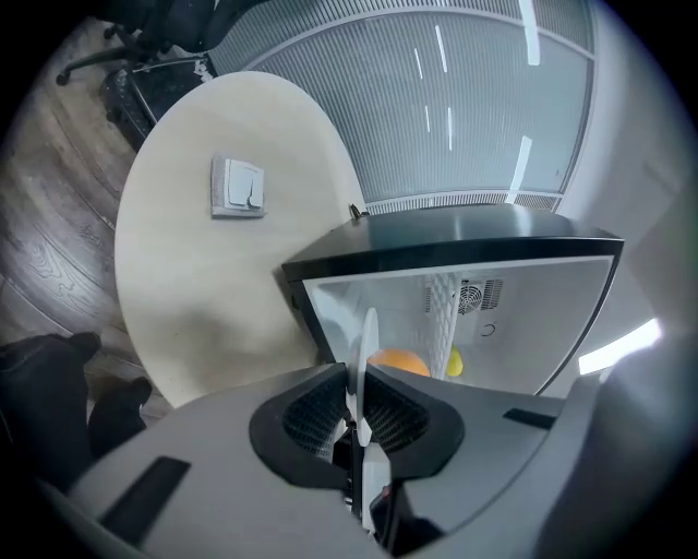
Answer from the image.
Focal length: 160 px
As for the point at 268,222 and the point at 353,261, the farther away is the point at 268,222.
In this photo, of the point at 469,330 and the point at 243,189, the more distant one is the point at 469,330.
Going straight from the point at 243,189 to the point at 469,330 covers 545 millimetres.
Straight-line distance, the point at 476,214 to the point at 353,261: 221 millimetres.
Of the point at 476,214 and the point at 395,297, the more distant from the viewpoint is the point at 395,297.
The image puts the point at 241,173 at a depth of 125 millimetres.
